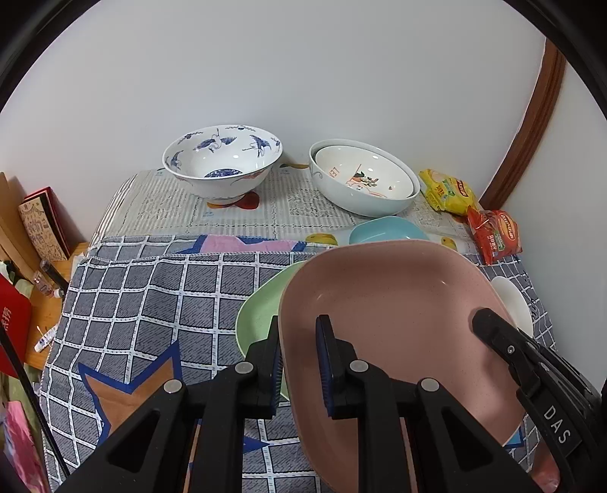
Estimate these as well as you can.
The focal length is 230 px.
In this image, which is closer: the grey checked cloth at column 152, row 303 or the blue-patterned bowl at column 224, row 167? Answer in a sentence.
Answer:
The grey checked cloth at column 152, row 303 and the blue-patterned bowl at column 224, row 167 differ in depth, and the closer of them is the grey checked cloth.
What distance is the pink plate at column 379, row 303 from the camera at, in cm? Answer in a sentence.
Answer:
From where the picture was taken, the pink plate at column 379, row 303 is about 14.4 cm away.
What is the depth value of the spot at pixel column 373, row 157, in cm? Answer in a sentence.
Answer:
The camera sees the spot at pixel column 373, row 157 at a depth of 41.9 cm.
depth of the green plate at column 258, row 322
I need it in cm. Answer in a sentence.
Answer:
The green plate at column 258, row 322 has a depth from the camera of 22.8 cm.
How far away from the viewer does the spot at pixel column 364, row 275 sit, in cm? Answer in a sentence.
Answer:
The distance from the camera to the spot at pixel column 364, row 275 is 14.7 cm.
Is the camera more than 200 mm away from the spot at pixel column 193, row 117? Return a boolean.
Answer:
true
